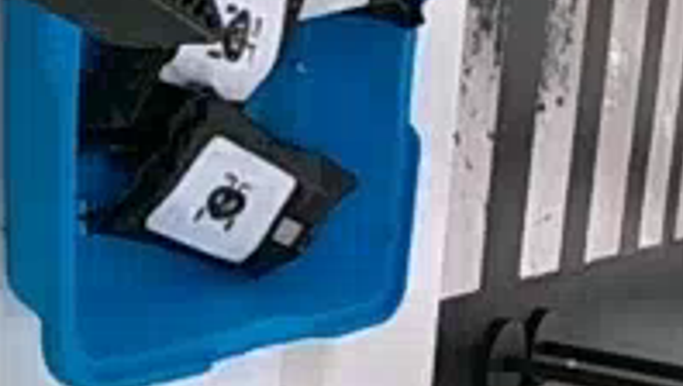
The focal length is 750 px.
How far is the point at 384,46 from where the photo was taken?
18.47 inches

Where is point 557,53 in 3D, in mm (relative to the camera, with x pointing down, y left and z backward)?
(-524, -802, -2729)

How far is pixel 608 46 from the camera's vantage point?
3192 mm

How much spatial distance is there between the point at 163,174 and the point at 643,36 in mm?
3666

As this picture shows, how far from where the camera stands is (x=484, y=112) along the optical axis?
2.332 m

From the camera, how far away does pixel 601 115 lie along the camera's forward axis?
10.578 ft

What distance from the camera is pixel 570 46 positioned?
2846 millimetres

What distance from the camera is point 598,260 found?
11.323ft

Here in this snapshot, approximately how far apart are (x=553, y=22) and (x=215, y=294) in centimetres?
251.0

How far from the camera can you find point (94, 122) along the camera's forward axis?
37.1cm

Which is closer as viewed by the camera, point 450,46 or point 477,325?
point 450,46

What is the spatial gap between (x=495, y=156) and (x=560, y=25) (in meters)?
0.670

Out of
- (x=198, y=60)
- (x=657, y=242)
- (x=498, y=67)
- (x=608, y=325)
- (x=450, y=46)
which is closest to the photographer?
(x=198, y=60)

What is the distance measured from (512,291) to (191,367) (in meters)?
2.430

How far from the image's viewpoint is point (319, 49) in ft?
1.595

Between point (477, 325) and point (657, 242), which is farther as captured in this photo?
point (657, 242)

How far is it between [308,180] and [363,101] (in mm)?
75

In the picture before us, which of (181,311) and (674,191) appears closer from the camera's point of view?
(181,311)

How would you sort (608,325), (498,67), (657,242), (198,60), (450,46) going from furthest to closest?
(657,242) > (608,325) > (498,67) > (450,46) > (198,60)

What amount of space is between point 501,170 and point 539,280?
63.8cm

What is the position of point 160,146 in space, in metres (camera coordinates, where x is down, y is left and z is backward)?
(-0.022, 0.084, -0.389)

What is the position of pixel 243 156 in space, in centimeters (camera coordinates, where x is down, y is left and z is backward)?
(-1.7, 4.6, -39.2)

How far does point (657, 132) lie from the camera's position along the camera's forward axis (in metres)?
4.027
